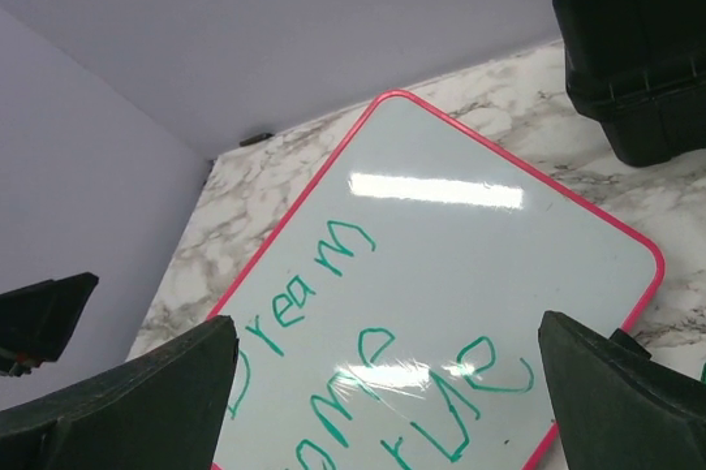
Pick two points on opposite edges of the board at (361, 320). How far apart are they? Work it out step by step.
True size ≈ 28.0 cm
Opposite edges: (259, 250), (546, 448)
Size in pixels = √((546 - 259)² + (448 - 250)²) = 349 px
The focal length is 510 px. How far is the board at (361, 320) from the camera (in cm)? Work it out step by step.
Depth = focal length · true size / size in pixels = 510 · 28.0 / 349 = 40.9 cm
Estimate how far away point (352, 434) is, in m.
0.396
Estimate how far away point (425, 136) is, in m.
0.435
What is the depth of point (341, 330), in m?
0.415
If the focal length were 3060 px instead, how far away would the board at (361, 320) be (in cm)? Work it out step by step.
Depth = focal length · true size / size in pixels = 3060 · 28.0 / 349 = 245.5 cm
